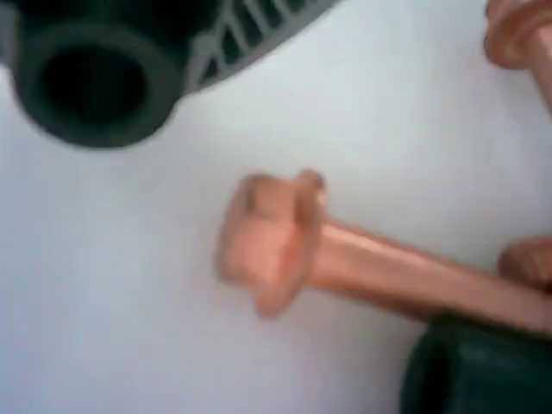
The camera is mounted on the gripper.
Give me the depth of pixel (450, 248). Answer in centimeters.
~15.3 cm.
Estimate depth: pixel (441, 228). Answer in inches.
~5.9 in.
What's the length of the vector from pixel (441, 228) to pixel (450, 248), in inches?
~0.4 in.
